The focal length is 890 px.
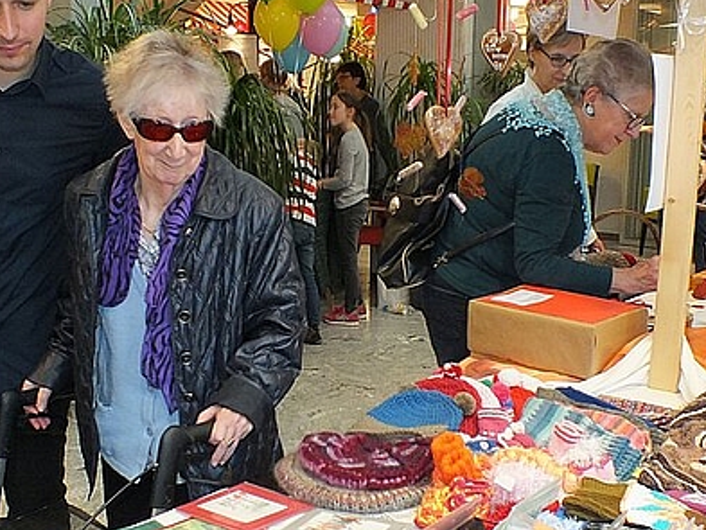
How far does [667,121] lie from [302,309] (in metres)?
0.96

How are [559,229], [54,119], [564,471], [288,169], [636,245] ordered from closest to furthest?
1. [564,471]
2. [54,119]
3. [559,229]
4. [288,169]
5. [636,245]

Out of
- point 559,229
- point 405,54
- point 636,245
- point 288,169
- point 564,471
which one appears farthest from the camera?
point 636,245

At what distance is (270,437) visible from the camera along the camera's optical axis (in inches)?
70.2

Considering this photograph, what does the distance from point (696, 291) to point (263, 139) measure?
2.45 meters

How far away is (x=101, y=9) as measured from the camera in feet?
13.8

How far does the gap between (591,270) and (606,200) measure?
928 cm

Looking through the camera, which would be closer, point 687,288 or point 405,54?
point 687,288

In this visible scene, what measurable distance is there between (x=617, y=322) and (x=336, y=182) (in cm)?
416

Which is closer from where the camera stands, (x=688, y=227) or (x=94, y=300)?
(x=94, y=300)

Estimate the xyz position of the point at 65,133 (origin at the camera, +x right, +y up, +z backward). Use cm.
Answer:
(-61, 28, -184)

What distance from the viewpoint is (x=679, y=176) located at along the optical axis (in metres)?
2.04

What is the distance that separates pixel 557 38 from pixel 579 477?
1668 millimetres

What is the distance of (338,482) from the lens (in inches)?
57.2

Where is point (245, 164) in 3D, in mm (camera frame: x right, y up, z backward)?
(-573, 535, -4645)

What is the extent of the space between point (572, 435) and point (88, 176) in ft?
3.33

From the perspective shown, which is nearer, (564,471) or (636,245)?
(564,471)

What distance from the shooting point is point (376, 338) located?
5.89 metres

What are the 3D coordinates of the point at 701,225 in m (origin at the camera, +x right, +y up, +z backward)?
(2.15, 0.25, -5.66)

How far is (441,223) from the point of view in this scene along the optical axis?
2561 mm

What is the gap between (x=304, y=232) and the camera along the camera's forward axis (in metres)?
5.05

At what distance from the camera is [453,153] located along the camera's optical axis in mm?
2768

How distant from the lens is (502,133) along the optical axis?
2376mm
